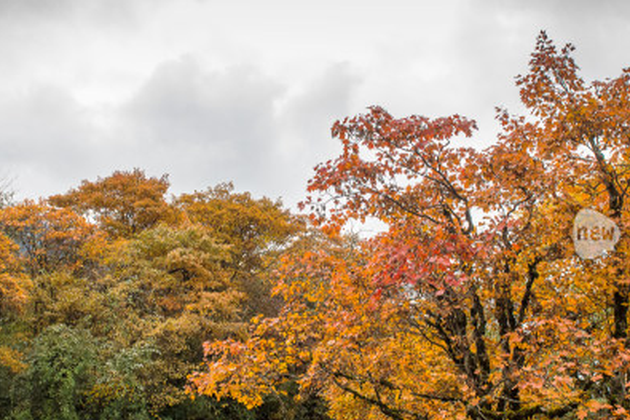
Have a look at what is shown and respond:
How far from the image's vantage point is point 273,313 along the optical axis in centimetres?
2805

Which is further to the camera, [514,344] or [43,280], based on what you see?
[43,280]

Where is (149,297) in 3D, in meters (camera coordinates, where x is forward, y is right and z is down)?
(26.05, -6.14, 3.26)

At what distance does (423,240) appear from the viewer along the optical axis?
25.3ft

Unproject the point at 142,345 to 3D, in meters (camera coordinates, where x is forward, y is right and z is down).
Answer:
(22.57, -5.53, 4.36)

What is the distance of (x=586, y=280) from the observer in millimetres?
8469

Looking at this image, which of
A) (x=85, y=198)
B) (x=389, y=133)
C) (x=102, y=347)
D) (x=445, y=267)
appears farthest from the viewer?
(x=85, y=198)

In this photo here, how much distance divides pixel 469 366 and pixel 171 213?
2783 centimetres

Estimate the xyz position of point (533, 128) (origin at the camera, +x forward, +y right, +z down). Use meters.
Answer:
(8.42, 2.52, -0.93)

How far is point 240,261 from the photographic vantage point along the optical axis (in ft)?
111

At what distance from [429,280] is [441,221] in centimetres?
117

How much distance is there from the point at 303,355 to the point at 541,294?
9.45 feet

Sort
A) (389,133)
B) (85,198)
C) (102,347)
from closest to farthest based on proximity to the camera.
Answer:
1. (389,133)
2. (102,347)
3. (85,198)

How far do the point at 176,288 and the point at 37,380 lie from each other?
20.6 feet

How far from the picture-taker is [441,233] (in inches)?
292

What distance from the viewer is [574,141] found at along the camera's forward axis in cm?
845

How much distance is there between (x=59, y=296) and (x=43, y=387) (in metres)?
3.36

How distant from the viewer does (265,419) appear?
30.3 meters

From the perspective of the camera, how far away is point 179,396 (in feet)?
78.3

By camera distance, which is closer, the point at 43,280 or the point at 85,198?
the point at 43,280

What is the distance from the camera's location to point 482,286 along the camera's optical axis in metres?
7.91

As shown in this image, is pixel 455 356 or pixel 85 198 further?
pixel 85 198

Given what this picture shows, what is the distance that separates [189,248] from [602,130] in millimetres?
19870
